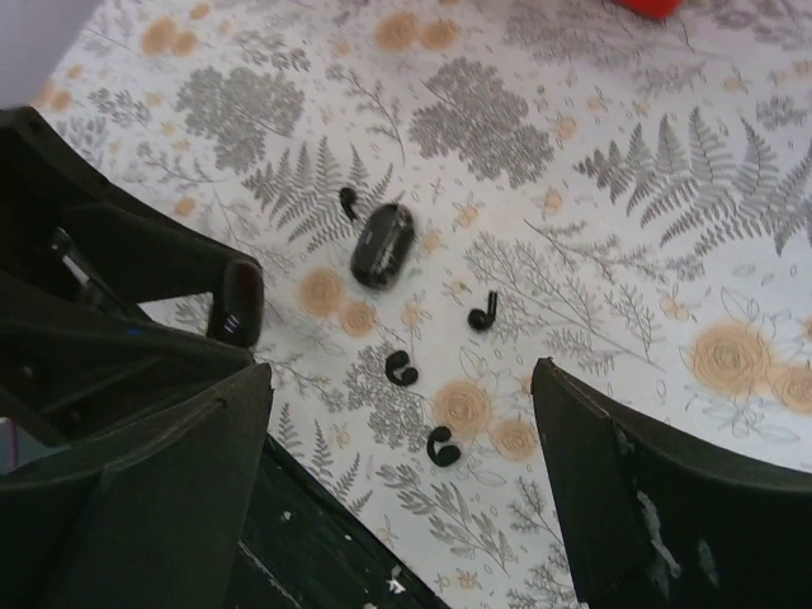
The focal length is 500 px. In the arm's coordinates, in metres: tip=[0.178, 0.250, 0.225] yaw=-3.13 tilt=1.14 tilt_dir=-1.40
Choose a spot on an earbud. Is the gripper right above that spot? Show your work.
Earbud: at (404, 377)
Spot straight below the gripper: (504, 407)
Error right in the picture ~ -0.070 m
Error up in the picture ~ 0.022 m
Picture right, in the arm's axes = (cos(yaw), sin(yaw)) = (cos(-3.13), sin(-3.13)) = (-1.000, -0.012)
Picture up, in the arm's axes = (-sin(yaw), cos(yaw)) = (0.012, -1.000)
Move = error right * picture right + error up * picture up = -0.070 * (-1.000, -0.012) + 0.022 * (0.012, -1.000) = (0.070, -0.021) m
New position = tip + move = (0.178, 0.250) + (0.070, -0.021) = (0.248, 0.229) m
Distance to move = sqrt(0.070**2 + (-0.021)**2) = 0.073 m
Lined up (within 0.02 m)? 0.073 >= 0.02, so no
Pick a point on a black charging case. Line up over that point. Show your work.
Black charging case: at (387, 235)
Spot straight below the gripper: (504, 407)
Error right in the picture ~ -0.077 m
Error up in the picture ~ 0.125 m
Picture right, in the arm's axes = (cos(yaw), sin(yaw)) = (cos(-3.13), sin(-3.13)) = (-1.000, -0.012)
Picture up, in the arm's axes = (-sin(yaw), cos(yaw)) = (0.012, -1.000)
Move = error right * picture right + error up * picture up = -0.077 * (-1.000, -0.012) + 0.125 * (0.012, -1.000) = (0.079, -0.124) m
New position = tip + move = (0.178, 0.250) + (0.079, -0.124) = (0.257, 0.126) m
Distance to move = sqrt(0.079**2 + (-0.124)**2) = 0.147 m
Lined up to begin with (within 0.02 m)? 0.147 >= 0.02, so no
